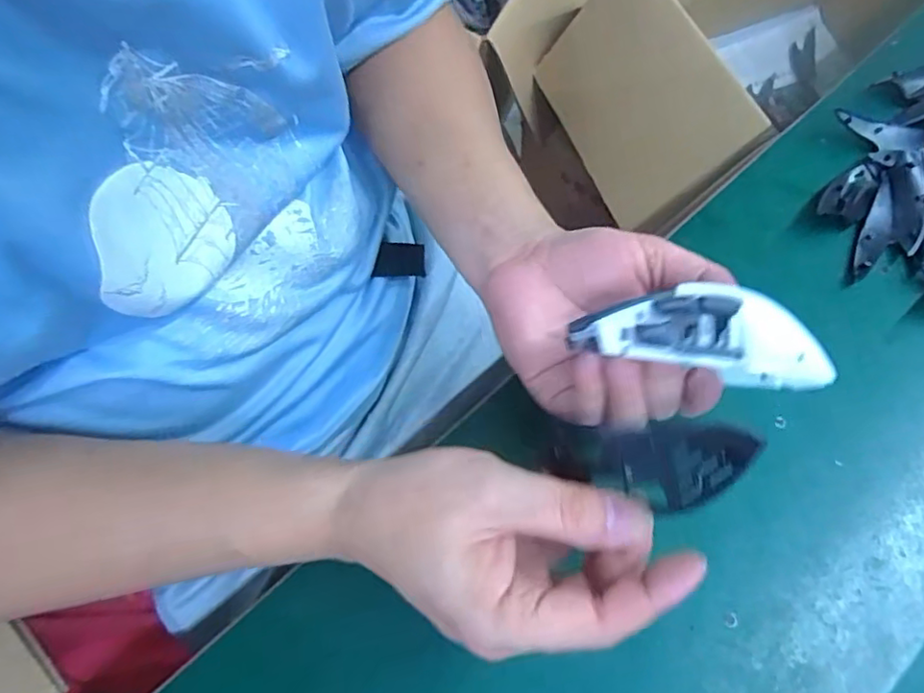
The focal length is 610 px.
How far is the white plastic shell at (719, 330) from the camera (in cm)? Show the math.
Endpoints: (577, 320), (835, 381)
Real size ≈ 11.4 cm
Size in pixels = √((835 - 577)² + (381 - 320)²) = 265 px
Depth = focal length × real size / size in pixels = 610 × 11.4 / 265 = 26.2 cm
